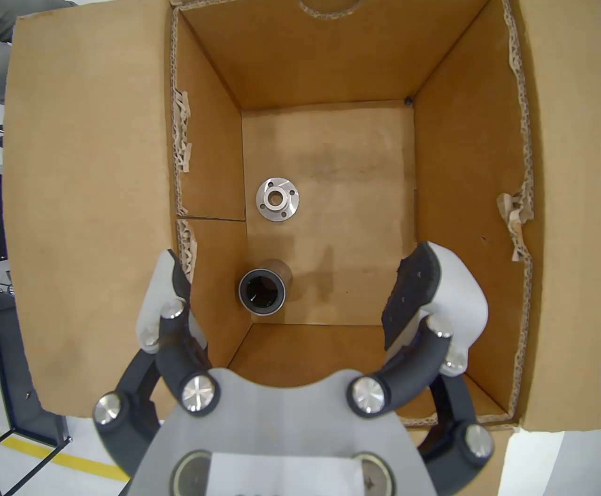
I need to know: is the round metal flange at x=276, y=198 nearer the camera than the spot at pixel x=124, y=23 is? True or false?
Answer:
False
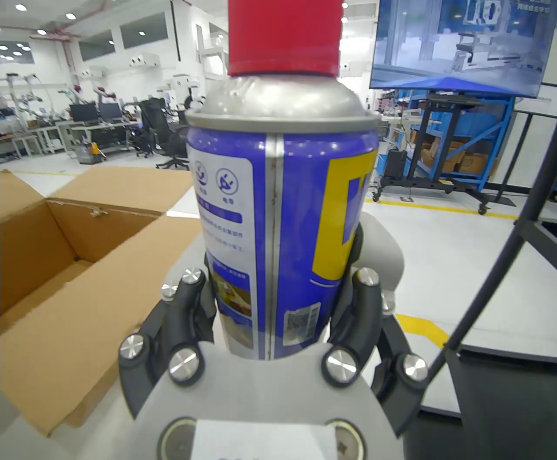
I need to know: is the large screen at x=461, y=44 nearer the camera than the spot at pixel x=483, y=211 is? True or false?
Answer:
True
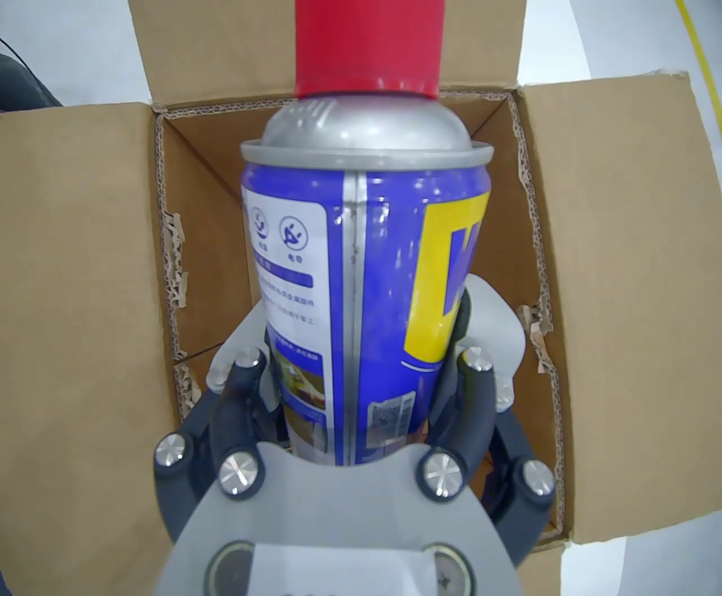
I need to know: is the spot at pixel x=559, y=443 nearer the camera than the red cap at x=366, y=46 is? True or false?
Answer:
False
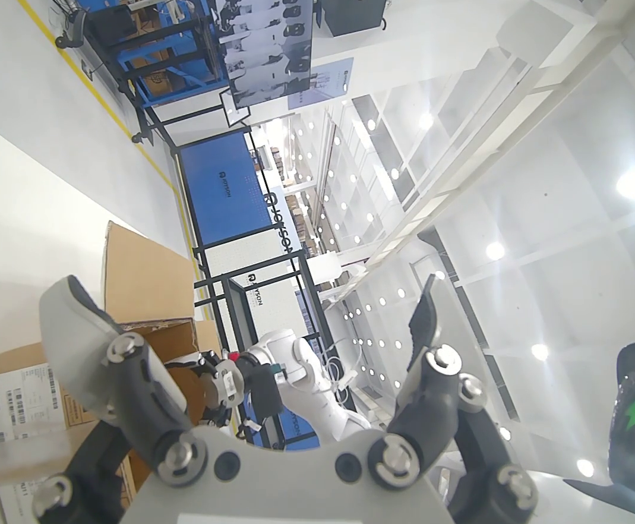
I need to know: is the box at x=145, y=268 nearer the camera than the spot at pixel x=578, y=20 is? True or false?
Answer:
True
